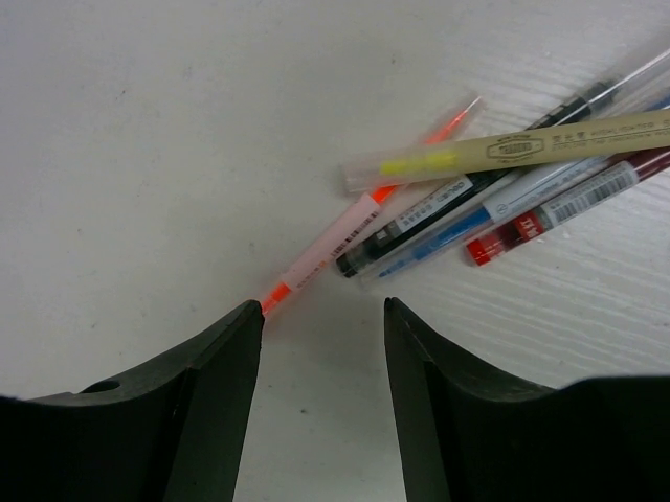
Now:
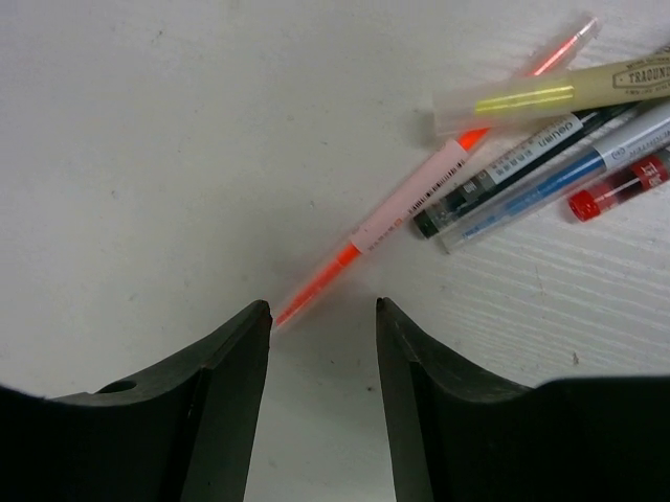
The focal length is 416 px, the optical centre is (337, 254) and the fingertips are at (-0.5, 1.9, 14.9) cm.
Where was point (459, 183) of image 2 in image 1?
[374, 230]
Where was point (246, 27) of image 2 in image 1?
[198, 91]
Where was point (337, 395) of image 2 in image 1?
[275, 416]
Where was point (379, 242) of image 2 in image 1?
[306, 280]
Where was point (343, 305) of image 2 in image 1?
[277, 336]
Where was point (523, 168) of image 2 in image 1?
[425, 220]
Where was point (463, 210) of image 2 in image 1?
[377, 254]
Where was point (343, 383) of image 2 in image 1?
[280, 405]
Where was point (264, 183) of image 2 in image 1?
[210, 226]
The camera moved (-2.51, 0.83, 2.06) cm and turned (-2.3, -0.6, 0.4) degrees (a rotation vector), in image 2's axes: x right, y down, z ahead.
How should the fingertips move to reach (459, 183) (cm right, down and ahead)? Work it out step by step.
Same point in image 1: (374, 230)
Lens distortion: small
Corrected for the turn = (374, 230) rotated by (2.3, 0.6, -0.4) degrees = (378, 213)
Shift in x = 378 - 459 = -81 px
Pixels from centre = 378 - 337 = 41 px
Depth = (focal length * move right - pixels from centre * move ahead) / shift = (416 * (-2.51) - 41 * 2.06) / (-81) = (-1044.16 - 84.46) / (-81) = -1128.62 / (-81) = 13.9 cm
Right of the camera = (x - centre x) * depth / focal length = (459 - 337) * 13.9 / 416 = 4.1 cm
Down from the camera = (y - centre y) * depth / focal length = (183 - 254) * 13.9 / 416 = -2.4 cm
Offset = (right, down, depth) - fingertips = (4.1, -2.4, 13.9) - (-0.5, 1.9, 14.9) = (4.6, -4.3, -1.0) cm
Between the fingers? no
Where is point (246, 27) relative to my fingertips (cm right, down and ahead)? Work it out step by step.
Same point in image 1: (198, 91)
Lens distortion: small
Corrected for the turn = (198, 91) rotated by (2.3, 0.6, -0.4) degrees = (199, 73)
Shift in x = 199 - 246 = -47 px
Pixels from centre = 199 - 337 = -138 px
Depth = (focal length * move right - pixels from centre * move ahead) / shift = (416 * (-2.51) - (-138) * 2.06) / (-47) = (-1044.16 - (-284.28)) / (-47) = -759.88 / (-47) = 16.2 cm
Right of the camera = (x - centre x) * depth / focal length = (246 - 337) * 16.2 / 416 = -3.5 cm
Down from the camera = (y - centre y) * depth / focal length = (27 - 254) * 16.2 / 416 = -8.8 cm
Offset = (right, down, depth) - fingertips = (-3.5, -8.8, 16.2) - (-0.5, 1.9, 14.9) = (-3.0, -10.7, 1.3) cm
Between the fingers? no
